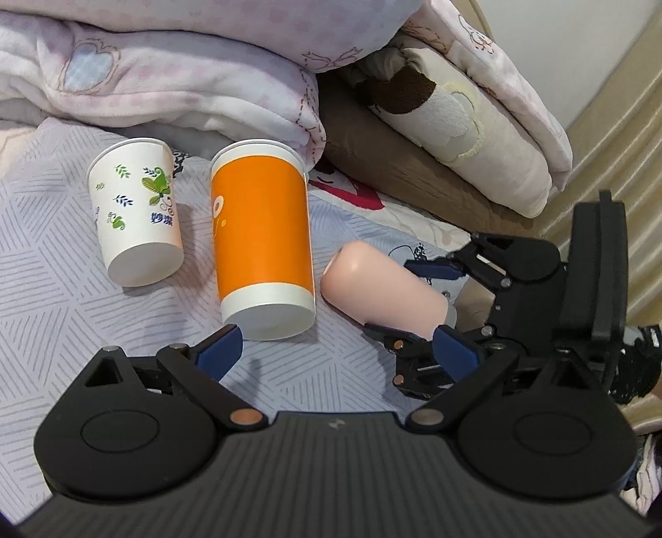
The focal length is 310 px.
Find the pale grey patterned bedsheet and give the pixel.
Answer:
[54,265]

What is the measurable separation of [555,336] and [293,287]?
0.143 meters

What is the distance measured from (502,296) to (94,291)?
0.881ft

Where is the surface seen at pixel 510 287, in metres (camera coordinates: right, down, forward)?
(0.118, 0.022, 0.183)

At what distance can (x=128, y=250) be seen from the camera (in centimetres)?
14.1

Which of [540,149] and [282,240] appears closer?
[282,240]

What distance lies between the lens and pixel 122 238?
14.1cm

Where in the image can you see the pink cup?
[383,286]

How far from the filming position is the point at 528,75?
2.645 feet

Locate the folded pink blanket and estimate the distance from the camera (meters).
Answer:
(186, 75), 0.221 meters

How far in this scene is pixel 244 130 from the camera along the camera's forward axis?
0.269m

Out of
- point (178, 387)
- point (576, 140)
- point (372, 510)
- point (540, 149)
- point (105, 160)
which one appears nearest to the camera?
point (372, 510)

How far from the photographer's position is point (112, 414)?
1.98 inches

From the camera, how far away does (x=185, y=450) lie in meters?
0.046

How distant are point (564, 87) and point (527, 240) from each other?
1.201 metres

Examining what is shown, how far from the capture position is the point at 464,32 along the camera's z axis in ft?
1.121

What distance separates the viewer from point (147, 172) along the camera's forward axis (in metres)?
0.163

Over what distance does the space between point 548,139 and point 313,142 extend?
0.513 meters

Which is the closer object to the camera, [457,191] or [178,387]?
[178,387]

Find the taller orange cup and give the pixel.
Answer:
(262, 240)

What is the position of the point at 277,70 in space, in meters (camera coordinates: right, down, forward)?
(-0.058, -0.186, 0.268)
